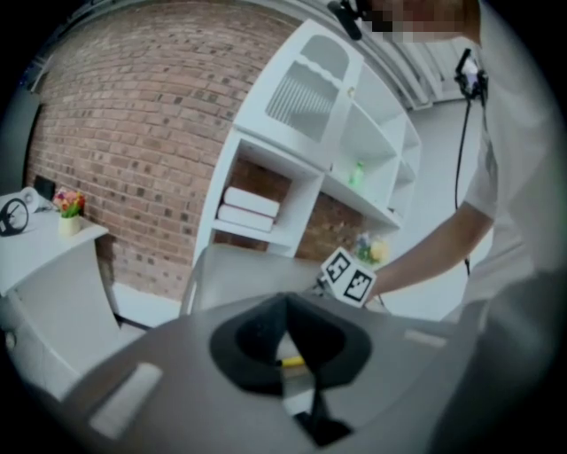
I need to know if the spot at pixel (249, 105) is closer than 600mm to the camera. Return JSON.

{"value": true}

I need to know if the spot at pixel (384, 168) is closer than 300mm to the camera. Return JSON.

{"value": false}

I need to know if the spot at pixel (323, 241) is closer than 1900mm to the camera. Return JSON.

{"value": true}

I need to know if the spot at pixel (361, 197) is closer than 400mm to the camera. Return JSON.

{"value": false}

